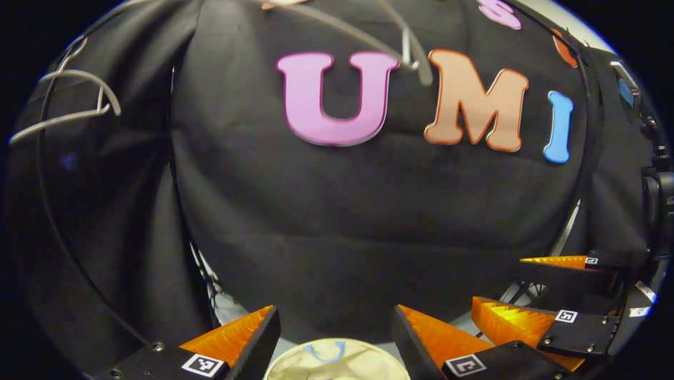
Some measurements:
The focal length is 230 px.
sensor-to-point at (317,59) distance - 49.8 cm.
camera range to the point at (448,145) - 51.6 cm.
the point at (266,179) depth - 57.2 cm.
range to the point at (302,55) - 49.8 cm.
